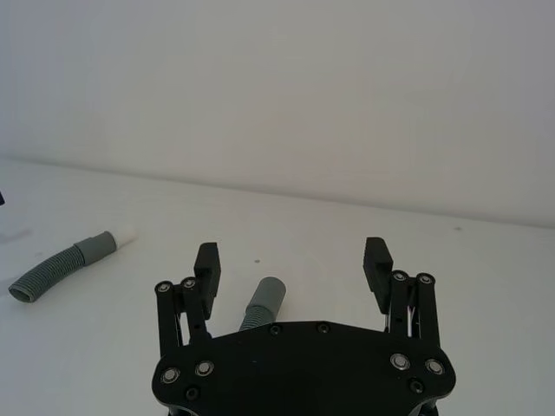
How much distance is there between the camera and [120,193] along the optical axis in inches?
19.70

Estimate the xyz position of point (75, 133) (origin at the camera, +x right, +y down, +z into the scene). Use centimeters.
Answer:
(-32.5, -11.9, 53.7)

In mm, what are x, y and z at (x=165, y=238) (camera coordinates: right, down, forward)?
(-140, 38, 419)

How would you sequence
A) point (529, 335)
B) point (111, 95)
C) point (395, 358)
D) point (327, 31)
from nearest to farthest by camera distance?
point (395, 358), point (529, 335), point (327, 31), point (111, 95)

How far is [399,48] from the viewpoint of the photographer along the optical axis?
383 mm

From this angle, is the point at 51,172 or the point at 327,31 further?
the point at 51,172

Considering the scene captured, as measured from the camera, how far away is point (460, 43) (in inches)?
14.59

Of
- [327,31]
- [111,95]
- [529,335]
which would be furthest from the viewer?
[111,95]

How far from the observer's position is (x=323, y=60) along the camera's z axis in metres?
0.406

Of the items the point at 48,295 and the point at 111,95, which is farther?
the point at 111,95

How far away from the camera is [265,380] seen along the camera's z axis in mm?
101

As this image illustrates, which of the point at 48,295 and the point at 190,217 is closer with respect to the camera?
the point at 48,295

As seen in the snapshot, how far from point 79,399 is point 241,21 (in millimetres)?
406

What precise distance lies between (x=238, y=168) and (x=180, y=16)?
0.211 m

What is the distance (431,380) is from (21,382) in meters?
0.306

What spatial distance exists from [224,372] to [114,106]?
0.495 metres

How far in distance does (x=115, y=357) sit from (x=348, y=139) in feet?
1.182

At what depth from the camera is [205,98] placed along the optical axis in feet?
1.519

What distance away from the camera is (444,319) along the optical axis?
0.330 metres

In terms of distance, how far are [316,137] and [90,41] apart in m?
0.327

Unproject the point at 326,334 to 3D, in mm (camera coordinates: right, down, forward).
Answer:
(16, 43, 115)

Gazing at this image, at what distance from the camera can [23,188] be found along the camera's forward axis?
1.637 feet

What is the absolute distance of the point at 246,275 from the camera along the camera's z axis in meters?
0.371
